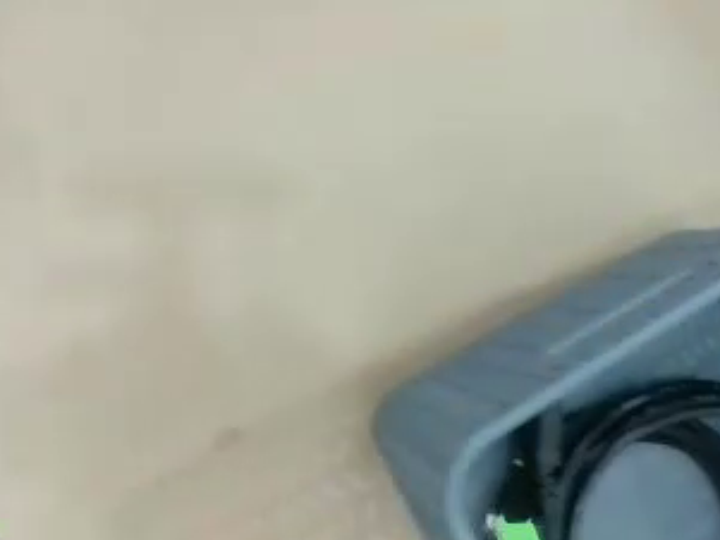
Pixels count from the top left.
Can you tell how far point [376, 178] is from the camera? Point [376, 178] sits about 37.3 cm away.
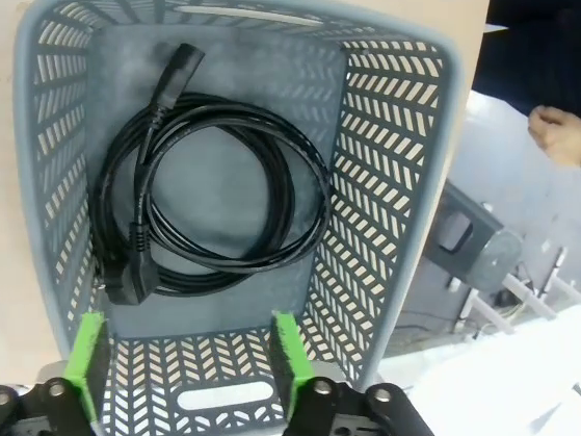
Can you tell how far point [424, 55] is from the camera? Point [424, 55] sits about 20.3 cm away.
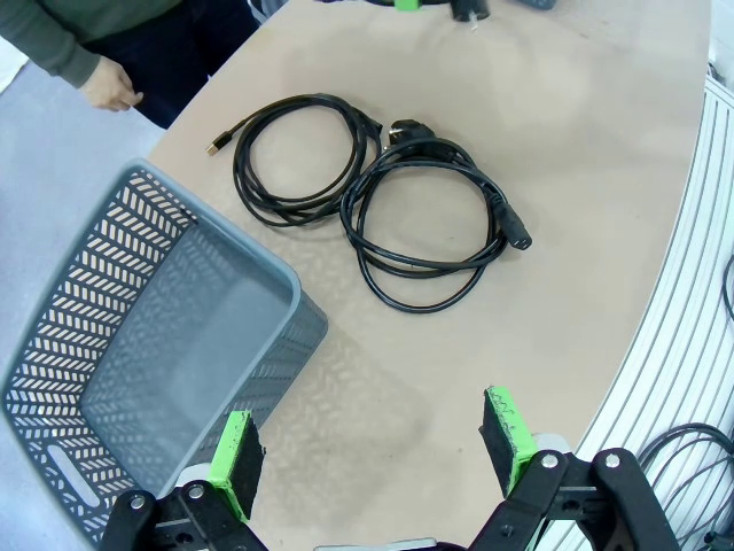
Can you tell how far point [28, 339] is from the camera? Point [28, 339] sits about 30.7 cm away.
